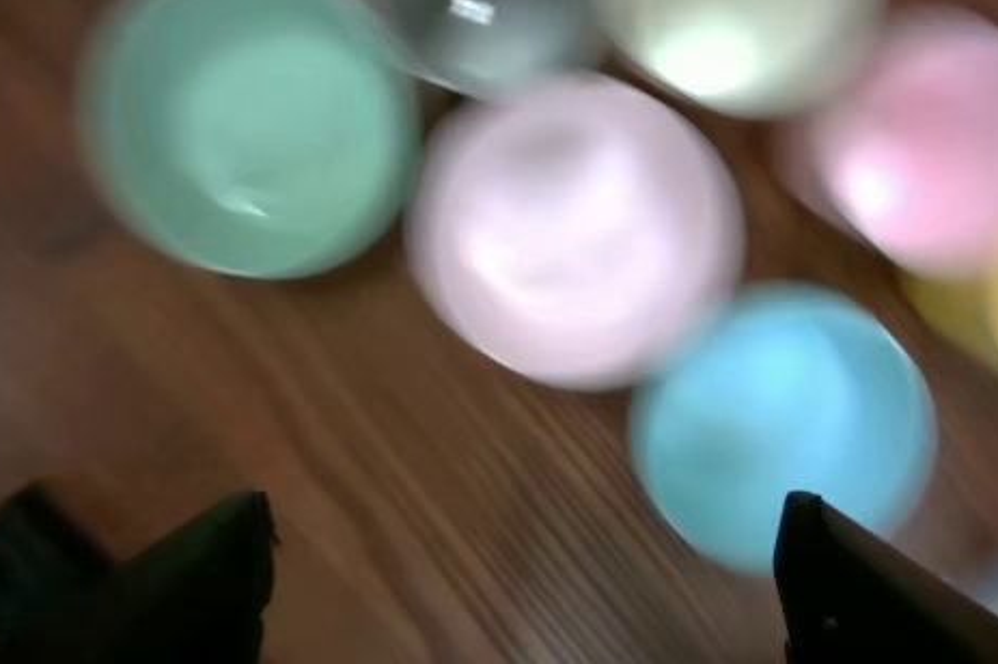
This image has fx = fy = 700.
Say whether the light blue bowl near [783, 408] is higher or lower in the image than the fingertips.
higher

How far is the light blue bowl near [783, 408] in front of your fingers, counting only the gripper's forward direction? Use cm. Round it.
about 20 cm

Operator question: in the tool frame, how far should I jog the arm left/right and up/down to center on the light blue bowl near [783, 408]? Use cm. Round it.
right 12 cm, down 13 cm

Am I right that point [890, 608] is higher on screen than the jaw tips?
no

